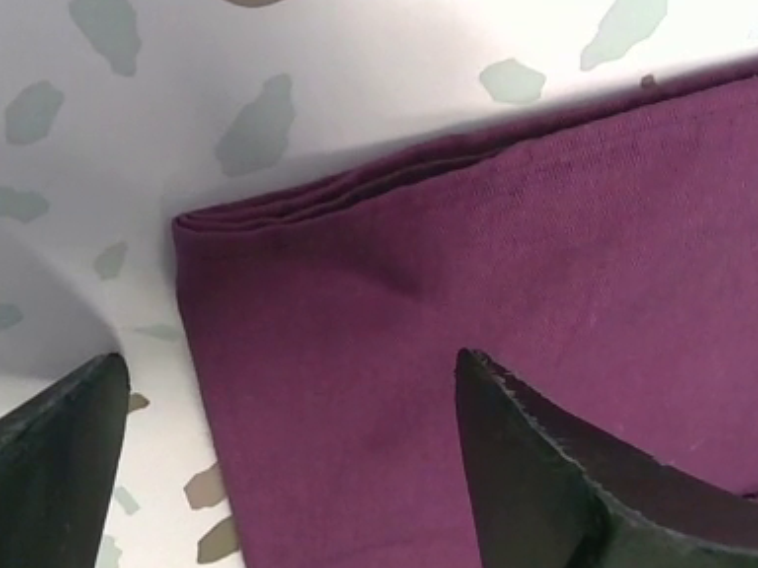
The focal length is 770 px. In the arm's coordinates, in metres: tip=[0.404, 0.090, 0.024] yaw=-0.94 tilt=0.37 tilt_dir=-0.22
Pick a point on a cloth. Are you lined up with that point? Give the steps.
Cloth: at (713, 267)
Going straight down, the gripper lands at: (284, 338)
Offset right in the image ≈ 0.104 m
Offset up in the image ≈ -0.003 m
Image right, in the arm's axes = (cos(yaw), sin(yaw)) = (cos(-0.94), sin(-0.94)) = (0.590, -0.808)
Image up, in the arm's axes = (-sin(yaw), cos(yaw)) = (0.808, 0.590)
Move = offset right · image right + offset up · image up = 0.104 · (0.590, -0.808) + (-0.003) · (0.808, 0.590) = (0.059, -0.086) m
Target = tip + move = (0.404, 0.090) + (0.059, -0.086) = (0.463, 0.004) m
Length of the move = √(0.059² + (-0.086)²) = 0.104 m
Lined up (within 0.02 m)? 0.104 ≥ 0.02, so no
